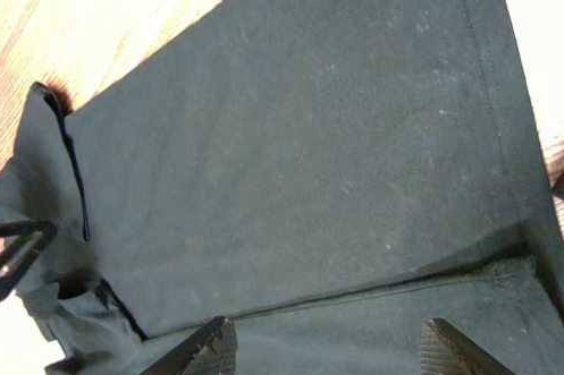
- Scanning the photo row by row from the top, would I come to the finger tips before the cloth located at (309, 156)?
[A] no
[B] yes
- [A] no
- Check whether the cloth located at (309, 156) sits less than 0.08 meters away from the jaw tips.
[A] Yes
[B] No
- [B] No
